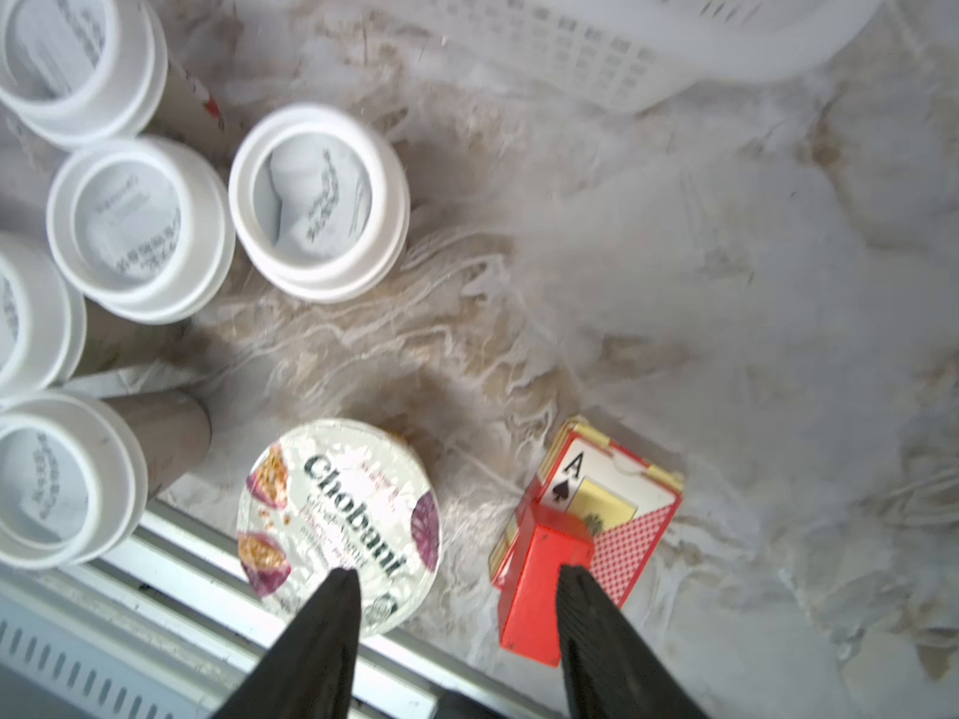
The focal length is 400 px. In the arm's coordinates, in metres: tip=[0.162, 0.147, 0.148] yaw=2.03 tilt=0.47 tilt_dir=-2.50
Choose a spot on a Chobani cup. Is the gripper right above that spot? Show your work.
Chobani cup: pixel (338, 503)
Spot straight below the gripper: (484, 453)
Gap right in the image ~ -0.065 m
Gap up in the image ~ -0.012 m
Image right, in the arm's axes = (cos(yaw), sin(yaw)) = (cos(2.03), sin(2.03)) = (-0.443, 0.896)
Image up, in the arm's axes = (-sin(yaw), cos(yaw)) = (-0.896, -0.443)
Move = gap right * image right + gap up * image up = -0.065 * (-0.443, 0.896) + (-0.012) * (-0.896, -0.443) = (0.040, -0.053) m
Goal = tip + move = (0.162, 0.147) + (0.040, -0.053) = (0.202, 0.094) m
Length of the move = sqrt(0.040**2 + (-0.053)**2) = 0.066 m
Lined up (within 0.02 m)? 0.066 >= 0.02, so no
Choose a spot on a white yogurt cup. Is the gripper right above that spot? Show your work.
White yogurt cup: pixel (319, 188)
Spot straight below the gripper: (484, 453)
Gap right in the image ~ -0.071 m
Gap up in the image ~ 0.119 m
Image right, in the arm's axes = (cos(yaw), sin(yaw)) = (cos(2.03), sin(2.03)) = (-0.443, 0.896)
Image up, in the arm's axes = (-sin(yaw), cos(yaw)) = (-0.896, -0.443)
Move = gap right * image right + gap up * image up = -0.071 * (-0.443, 0.896) + 0.119 * (-0.896, -0.443) = (-0.075, -0.116) m
Goal = tip + move = (0.162, 0.147) + (-0.075, -0.116) = (0.087, 0.031) m
Length of the move = sqrt((-0.075)**2 + (-0.116)**2) = 0.138 m
Lined up (within 0.02 m)? 0.138 >= 0.02, so no
